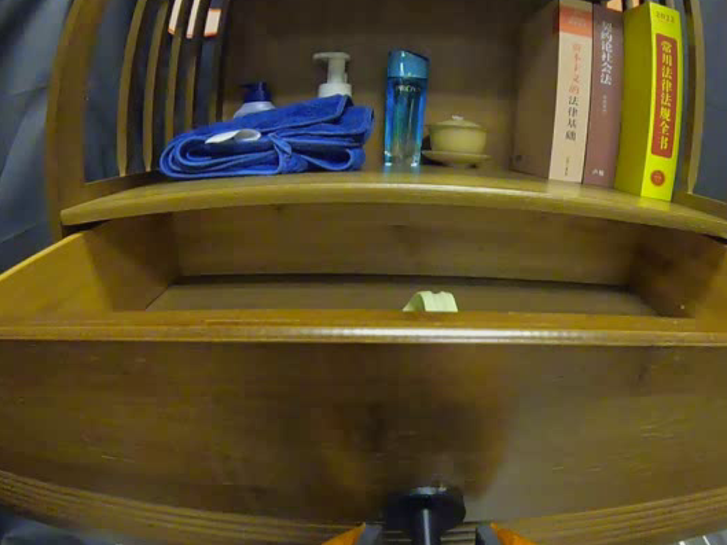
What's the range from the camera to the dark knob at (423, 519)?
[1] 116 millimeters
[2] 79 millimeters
1
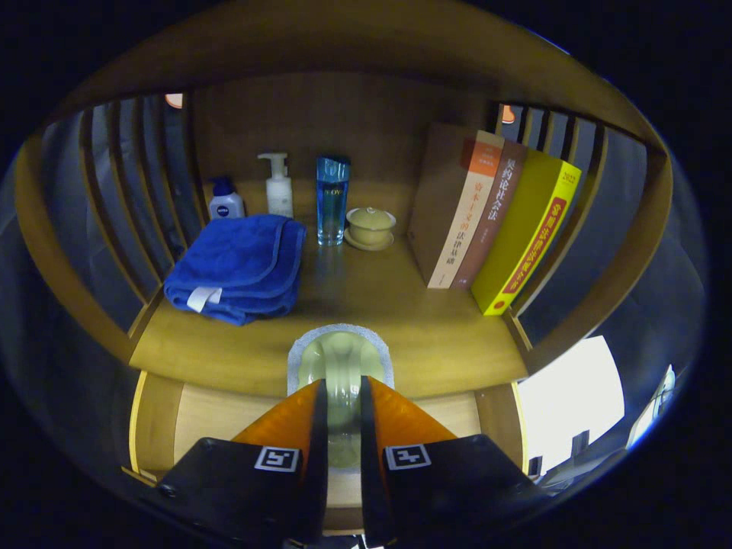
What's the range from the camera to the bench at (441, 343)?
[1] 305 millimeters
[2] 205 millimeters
1
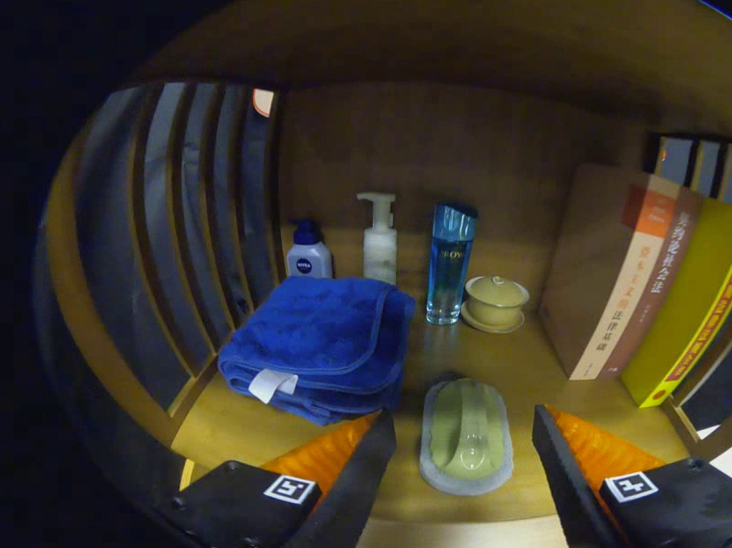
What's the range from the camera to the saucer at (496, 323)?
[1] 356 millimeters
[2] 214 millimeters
1
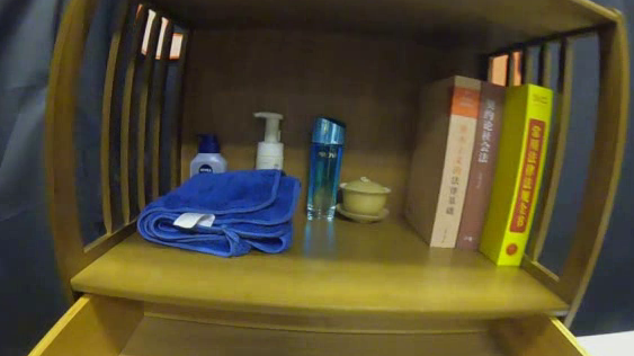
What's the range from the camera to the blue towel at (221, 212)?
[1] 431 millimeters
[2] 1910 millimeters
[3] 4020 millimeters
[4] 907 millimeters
1
